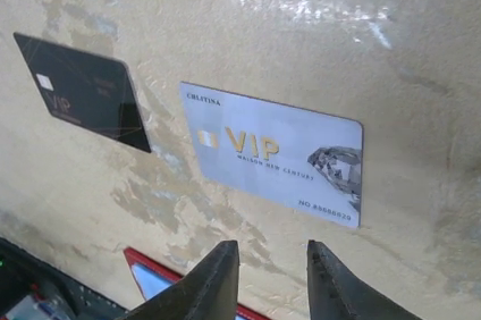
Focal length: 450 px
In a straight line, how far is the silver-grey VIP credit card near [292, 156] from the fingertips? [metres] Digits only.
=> 0.049
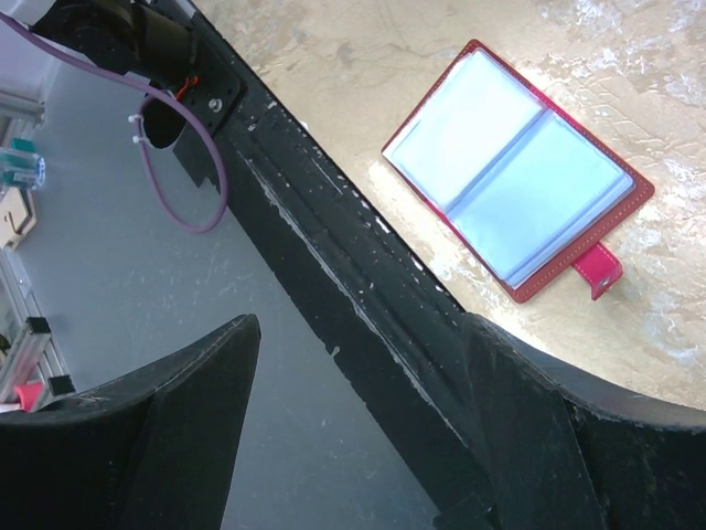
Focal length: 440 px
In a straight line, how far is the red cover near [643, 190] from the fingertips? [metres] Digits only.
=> 0.202
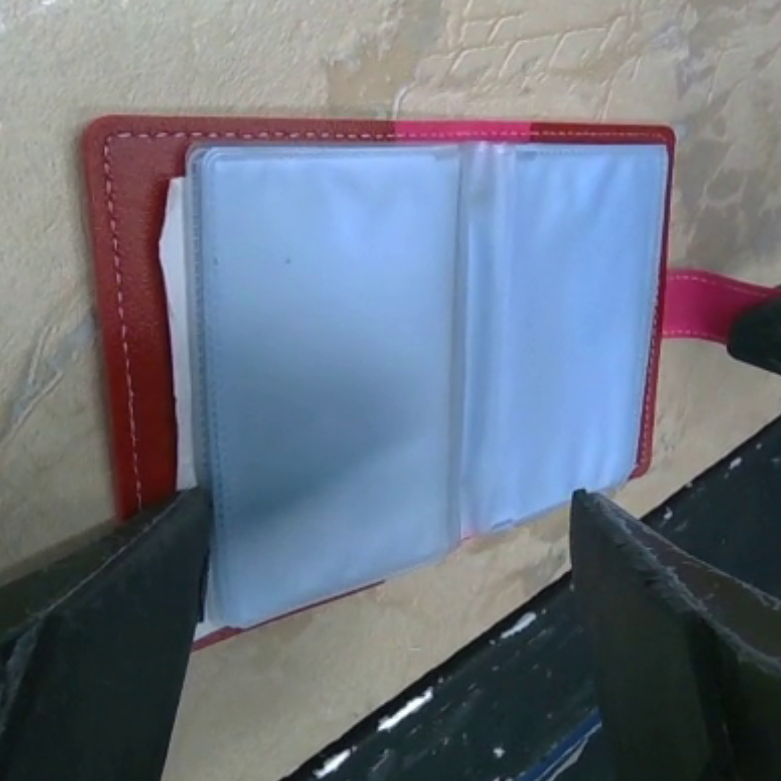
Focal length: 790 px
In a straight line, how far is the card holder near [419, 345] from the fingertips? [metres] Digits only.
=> 0.036
